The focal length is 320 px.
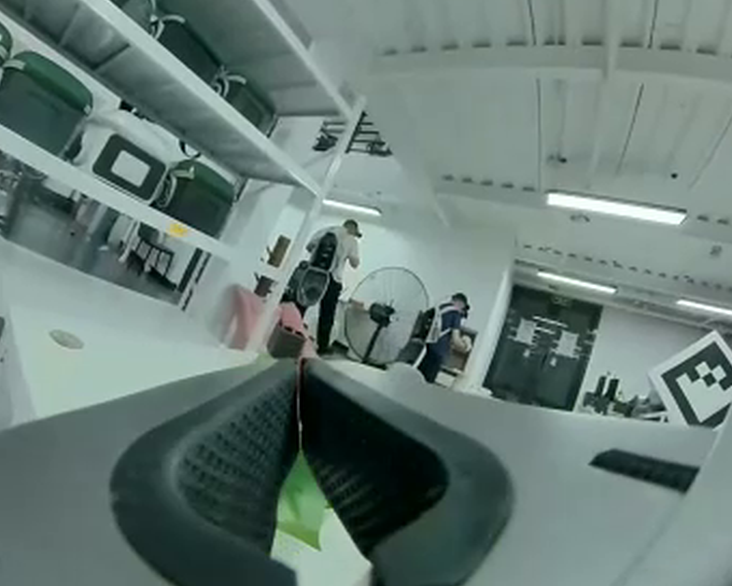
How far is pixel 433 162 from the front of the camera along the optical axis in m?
3.800

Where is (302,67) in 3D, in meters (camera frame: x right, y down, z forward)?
(-0.251, -0.971, 1.170)

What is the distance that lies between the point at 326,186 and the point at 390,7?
1535 millimetres

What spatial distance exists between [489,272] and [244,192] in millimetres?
4006

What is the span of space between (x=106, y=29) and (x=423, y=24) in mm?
2105

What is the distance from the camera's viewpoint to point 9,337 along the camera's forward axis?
1.083ft

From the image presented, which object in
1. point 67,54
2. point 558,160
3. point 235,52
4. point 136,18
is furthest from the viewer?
point 558,160

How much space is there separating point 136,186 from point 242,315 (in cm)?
104.5

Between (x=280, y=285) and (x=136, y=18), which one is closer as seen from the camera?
(x=136, y=18)

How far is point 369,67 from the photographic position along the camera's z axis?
224.9cm

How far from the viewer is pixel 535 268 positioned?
17.723 ft

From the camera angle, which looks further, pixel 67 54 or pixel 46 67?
pixel 67 54

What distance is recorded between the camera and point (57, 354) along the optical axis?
36.4cm

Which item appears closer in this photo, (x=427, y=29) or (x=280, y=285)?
(x=280, y=285)

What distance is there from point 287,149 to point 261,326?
3.409 ft

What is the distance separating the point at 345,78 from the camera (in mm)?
2199

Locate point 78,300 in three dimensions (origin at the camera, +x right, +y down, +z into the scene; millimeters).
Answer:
(-1032, 93, 937)

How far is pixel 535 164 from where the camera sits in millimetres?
3121

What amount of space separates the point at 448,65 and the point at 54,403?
8.471 ft

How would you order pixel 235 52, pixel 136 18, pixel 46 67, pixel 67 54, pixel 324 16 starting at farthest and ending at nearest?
pixel 324 16, pixel 235 52, pixel 67 54, pixel 136 18, pixel 46 67

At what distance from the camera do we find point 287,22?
5.594 feet

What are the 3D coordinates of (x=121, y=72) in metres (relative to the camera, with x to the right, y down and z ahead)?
(-0.872, -0.758, 0.774)

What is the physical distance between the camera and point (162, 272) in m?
3.731
